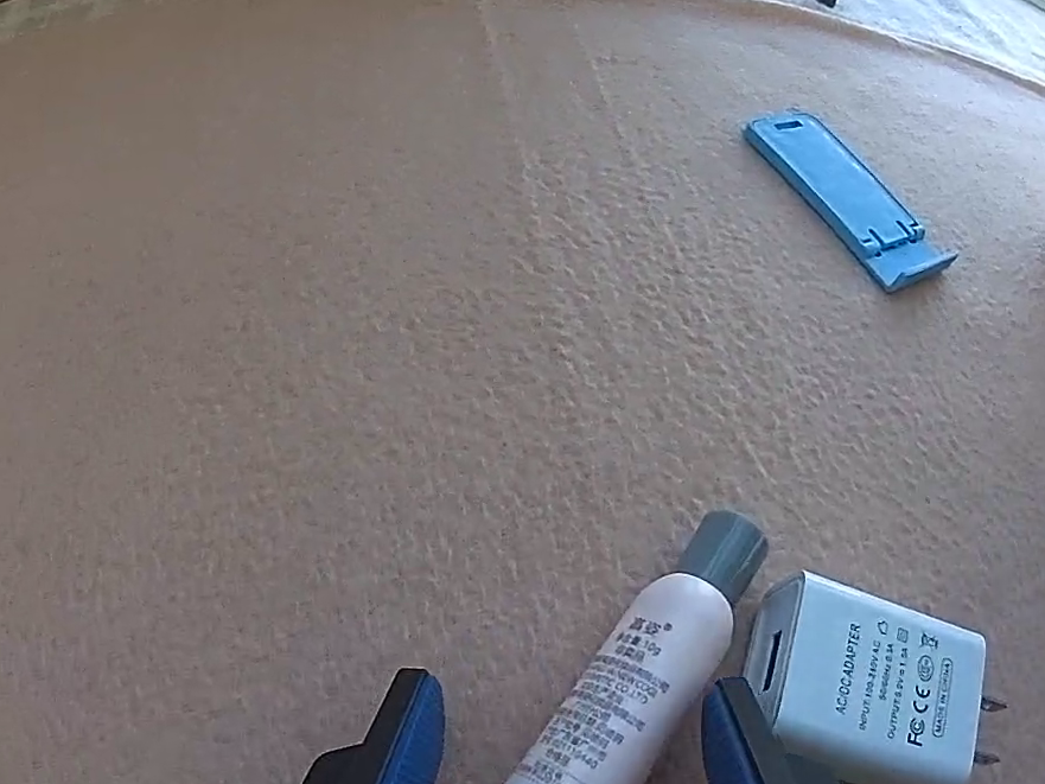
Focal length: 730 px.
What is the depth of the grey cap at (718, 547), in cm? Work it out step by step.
Real span ≈ 1.5 cm
Edge pixels: (694, 533), (757, 570)
Apparent span = √((757 - 694)² + (570 - 533)²) = 73 px
Distance = focal length × real span / apparent span = 730 × 1.5 / 73 = 15.0 cm
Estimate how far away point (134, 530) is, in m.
0.129
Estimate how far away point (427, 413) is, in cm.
15.3
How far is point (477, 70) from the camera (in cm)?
20.6
